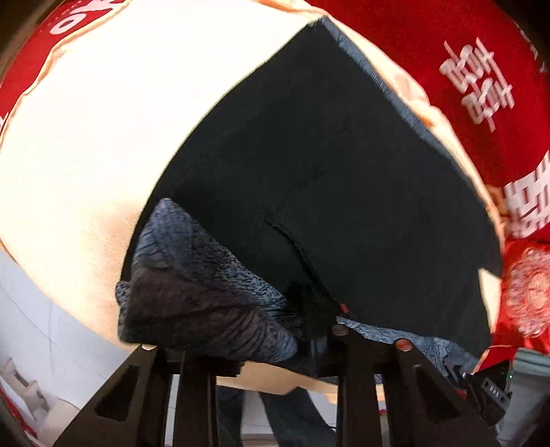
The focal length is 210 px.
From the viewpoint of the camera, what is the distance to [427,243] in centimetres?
16.3

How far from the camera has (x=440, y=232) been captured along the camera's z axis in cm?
17.8

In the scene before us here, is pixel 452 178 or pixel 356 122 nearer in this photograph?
pixel 356 122

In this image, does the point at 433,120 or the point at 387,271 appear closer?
the point at 387,271

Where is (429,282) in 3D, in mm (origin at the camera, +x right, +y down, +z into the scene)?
(144, 46, 157)

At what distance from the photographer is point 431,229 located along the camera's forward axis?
170 mm

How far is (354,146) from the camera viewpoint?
140mm

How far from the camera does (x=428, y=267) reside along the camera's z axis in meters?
0.159

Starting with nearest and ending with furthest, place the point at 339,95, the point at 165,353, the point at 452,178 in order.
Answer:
the point at 165,353, the point at 339,95, the point at 452,178

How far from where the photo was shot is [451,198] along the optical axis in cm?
20.5

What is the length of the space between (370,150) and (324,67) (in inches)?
3.16

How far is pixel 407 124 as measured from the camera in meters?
0.199

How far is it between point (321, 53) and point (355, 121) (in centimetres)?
7.2

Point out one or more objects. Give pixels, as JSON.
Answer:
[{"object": "cream cloth", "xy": [102, 120]}]

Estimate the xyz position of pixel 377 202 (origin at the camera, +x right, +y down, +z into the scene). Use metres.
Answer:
(0.074, -0.023, 0.142)

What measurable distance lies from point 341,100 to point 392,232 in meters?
0.111

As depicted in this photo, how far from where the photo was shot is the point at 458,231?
0.199 m

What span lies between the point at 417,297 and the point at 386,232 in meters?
0.072
